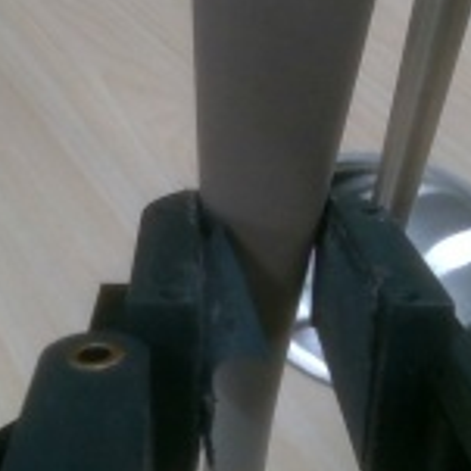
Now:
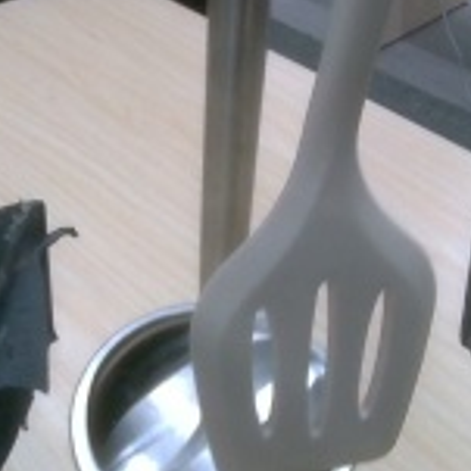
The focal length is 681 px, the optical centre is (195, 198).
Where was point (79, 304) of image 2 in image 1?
hidden
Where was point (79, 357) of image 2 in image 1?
hidden
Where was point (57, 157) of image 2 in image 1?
hidden
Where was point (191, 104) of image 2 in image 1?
out of view
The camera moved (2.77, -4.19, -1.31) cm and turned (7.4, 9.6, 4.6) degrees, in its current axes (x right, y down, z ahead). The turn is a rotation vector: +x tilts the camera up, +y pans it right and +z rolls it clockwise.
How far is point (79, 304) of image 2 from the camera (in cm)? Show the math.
In image 1: hidden, so can't triangulate
Depth by eye: about 40.4 cm
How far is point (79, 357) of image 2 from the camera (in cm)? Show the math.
In image 1: hidden, so can't triangulate
Depth by eye: about 37.7 cm
